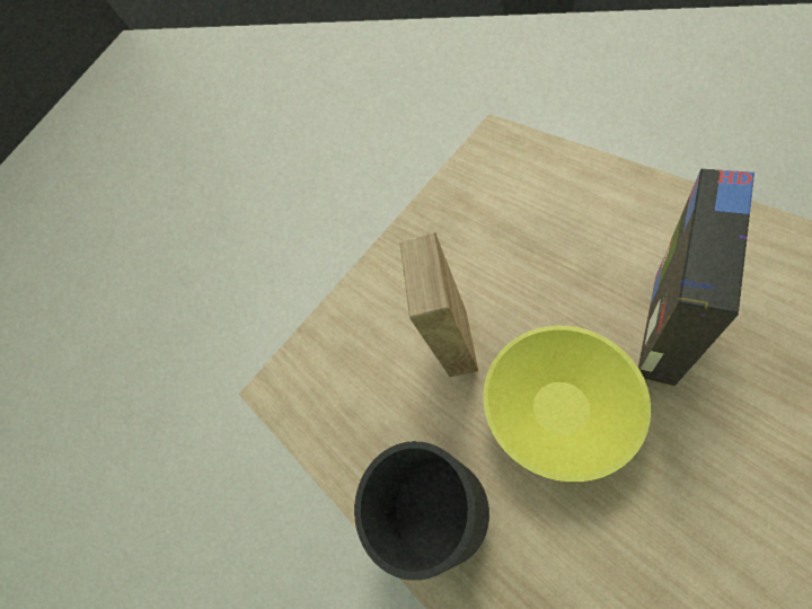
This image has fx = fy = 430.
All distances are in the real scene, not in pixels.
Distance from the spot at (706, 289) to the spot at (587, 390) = 10.4 cm
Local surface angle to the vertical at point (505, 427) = 42°
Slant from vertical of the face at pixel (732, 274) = 90°
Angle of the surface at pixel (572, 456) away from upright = 45°
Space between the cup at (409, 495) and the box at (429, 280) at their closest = 5.1 cm
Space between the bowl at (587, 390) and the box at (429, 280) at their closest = 1.2 cm
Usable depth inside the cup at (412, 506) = 5.5 cm
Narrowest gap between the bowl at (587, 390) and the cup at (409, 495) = 2.2 cm
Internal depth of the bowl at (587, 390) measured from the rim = 2.5 cm
